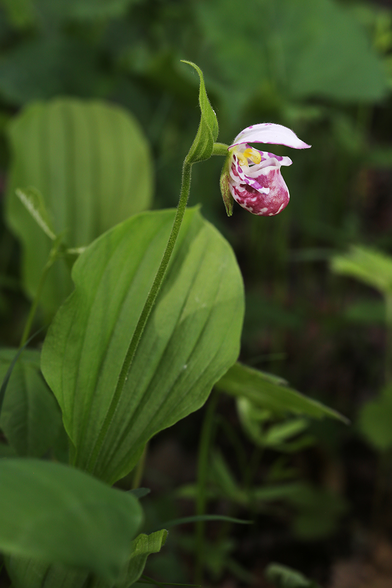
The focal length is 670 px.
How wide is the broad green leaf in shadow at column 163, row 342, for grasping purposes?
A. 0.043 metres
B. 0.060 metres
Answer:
B
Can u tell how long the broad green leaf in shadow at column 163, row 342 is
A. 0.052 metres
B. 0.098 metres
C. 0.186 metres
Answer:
B
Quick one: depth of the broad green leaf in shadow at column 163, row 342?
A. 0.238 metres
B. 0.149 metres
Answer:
A
